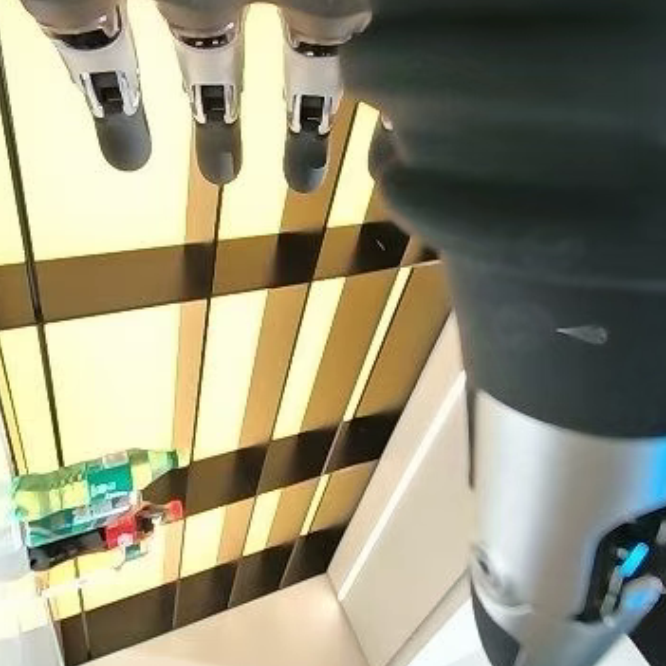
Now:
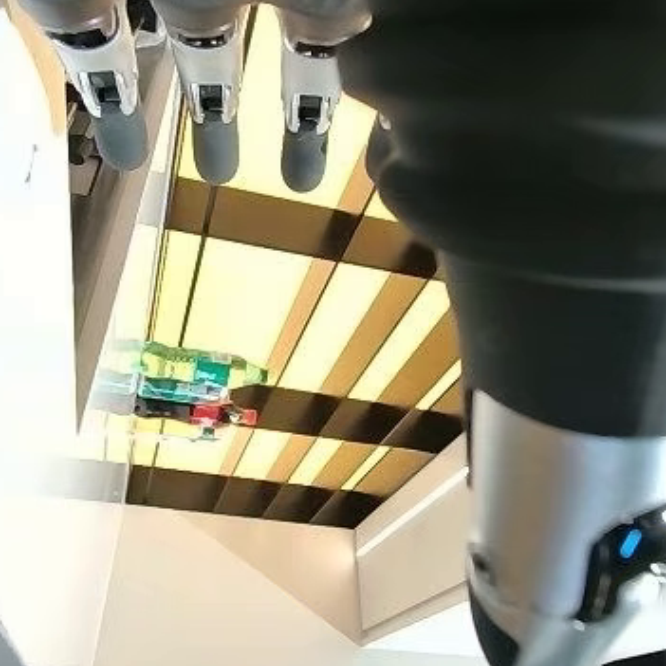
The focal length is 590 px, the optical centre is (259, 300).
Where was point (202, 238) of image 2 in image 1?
[38, 327]
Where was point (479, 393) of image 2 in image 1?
on the gripper
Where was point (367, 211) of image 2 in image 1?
[218, 234]
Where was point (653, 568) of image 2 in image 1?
on the gripper
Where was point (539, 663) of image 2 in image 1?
on the gripper
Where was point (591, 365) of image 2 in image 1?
on the gripper
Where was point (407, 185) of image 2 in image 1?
on the gripper
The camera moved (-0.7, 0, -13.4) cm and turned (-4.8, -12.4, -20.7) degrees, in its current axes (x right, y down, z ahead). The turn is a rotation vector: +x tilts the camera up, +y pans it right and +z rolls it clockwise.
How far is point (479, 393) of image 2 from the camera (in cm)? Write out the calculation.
Match in image 1: it moves with the camera, so can't triangulate
Estimated depth ≈ 7.8 cm
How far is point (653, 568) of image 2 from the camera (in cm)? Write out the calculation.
Match in image 1: it moves with the camera, so can't triangulate
Estimated depth ≈ 8.0 cm
